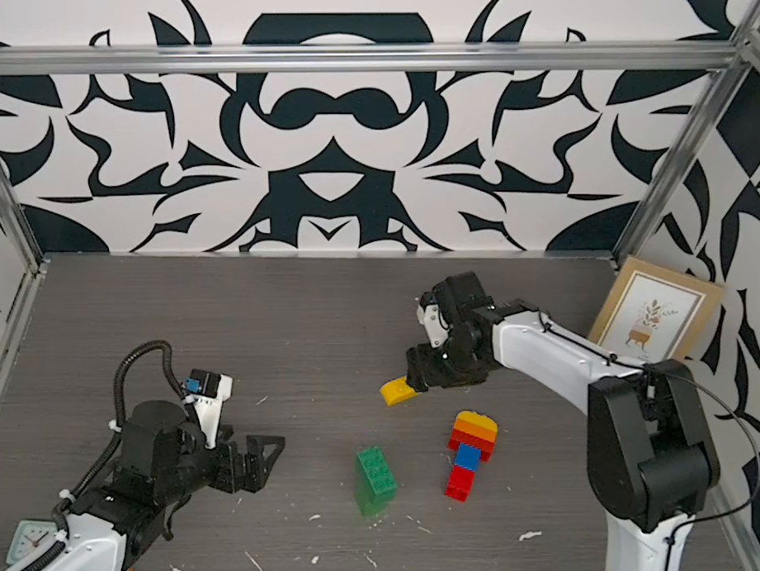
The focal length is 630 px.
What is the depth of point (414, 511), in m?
0.909
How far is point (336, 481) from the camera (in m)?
0.933
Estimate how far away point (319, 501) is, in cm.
92.0
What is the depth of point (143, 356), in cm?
63.4
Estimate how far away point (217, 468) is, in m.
0.758
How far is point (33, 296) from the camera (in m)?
1.204
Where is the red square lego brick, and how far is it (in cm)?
(459, 486), 90.6 cm
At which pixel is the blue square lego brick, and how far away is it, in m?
(464, 459), 0.963 m
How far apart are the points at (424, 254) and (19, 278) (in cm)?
82.2
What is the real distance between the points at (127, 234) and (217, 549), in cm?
64.6
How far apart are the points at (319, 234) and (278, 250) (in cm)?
9.1
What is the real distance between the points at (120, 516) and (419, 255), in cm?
84.4
